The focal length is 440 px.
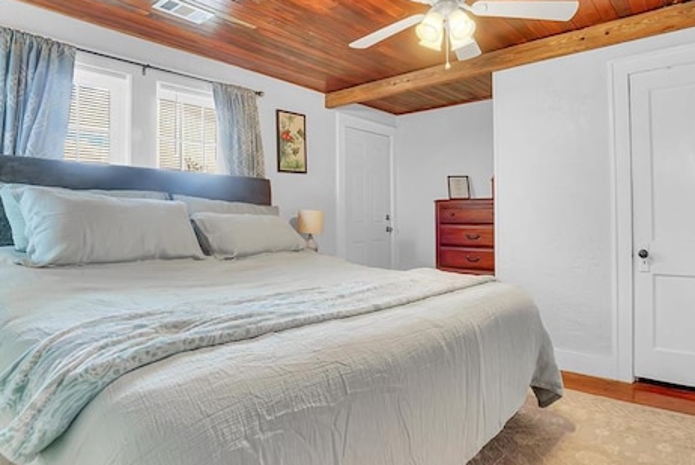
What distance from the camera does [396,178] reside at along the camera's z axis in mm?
5517

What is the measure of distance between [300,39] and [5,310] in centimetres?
248

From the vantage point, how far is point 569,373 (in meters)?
3.04

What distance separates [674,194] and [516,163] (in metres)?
1.07

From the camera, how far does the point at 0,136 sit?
104 inches

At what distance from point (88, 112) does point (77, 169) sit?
0.53 m

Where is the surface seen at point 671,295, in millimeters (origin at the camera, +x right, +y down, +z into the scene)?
(2102, 408, 2698)

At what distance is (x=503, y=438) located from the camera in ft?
6.87

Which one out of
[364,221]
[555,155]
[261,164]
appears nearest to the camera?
[555,155]

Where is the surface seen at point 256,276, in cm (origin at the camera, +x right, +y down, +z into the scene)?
(-46, 22, 232)

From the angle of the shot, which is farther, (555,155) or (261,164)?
(261,164)

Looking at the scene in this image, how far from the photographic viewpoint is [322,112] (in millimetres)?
4588

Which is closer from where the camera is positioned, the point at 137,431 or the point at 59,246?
the point at 137,431

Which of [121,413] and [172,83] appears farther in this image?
[172,83]

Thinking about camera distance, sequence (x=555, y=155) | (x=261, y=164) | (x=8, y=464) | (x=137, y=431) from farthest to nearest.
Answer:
(x=261, y=164), (x=555, y=155), (x=8, y=464), (x=137, y=431)

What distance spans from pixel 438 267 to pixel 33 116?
11.3 feet

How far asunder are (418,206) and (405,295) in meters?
3.78

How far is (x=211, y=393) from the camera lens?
0.92m

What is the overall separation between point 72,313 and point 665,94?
335 cm

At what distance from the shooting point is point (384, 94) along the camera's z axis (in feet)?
13.7

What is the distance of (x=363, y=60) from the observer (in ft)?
11.9

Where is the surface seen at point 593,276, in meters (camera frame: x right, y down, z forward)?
(1.74, 0.31, 2.98)

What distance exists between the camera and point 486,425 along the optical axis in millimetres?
1691
